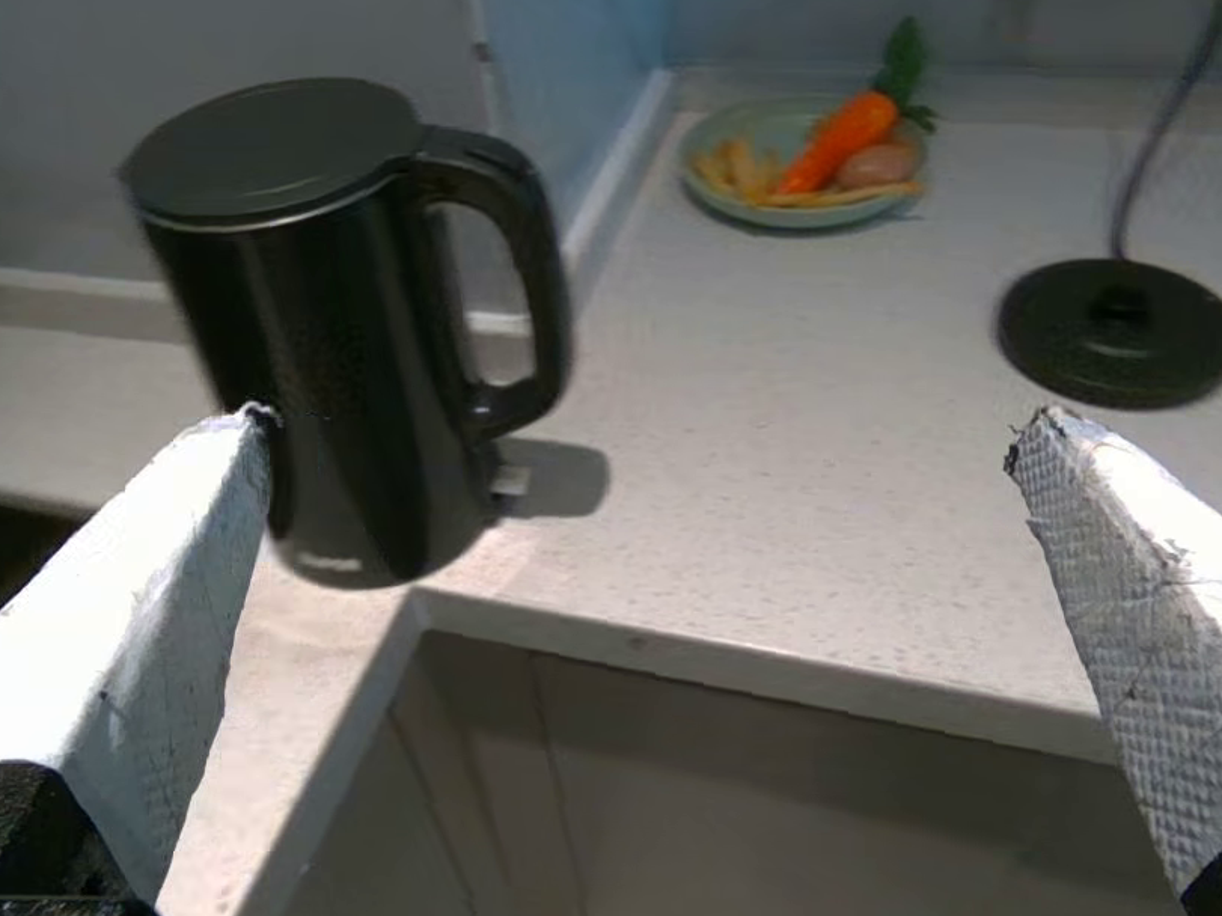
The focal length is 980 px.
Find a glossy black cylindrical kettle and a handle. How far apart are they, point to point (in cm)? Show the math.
Glossy black cylindrical kettle: pixel (288, 186), depth ≈ 39.8 cm
Handle: pixel (475, 170), depth ≈ 40.2 cm
Gap across the image ≈ 7.7 cm
Depth gap = 40.2 − 39.8 = 0.4 cm
Straight-line distance = √(gap across the image² + depth gap²) = √(7.7² + 0.4²) = 7.7 cm
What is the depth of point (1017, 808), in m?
0.555
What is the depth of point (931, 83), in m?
0.865
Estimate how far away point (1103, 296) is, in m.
0.629
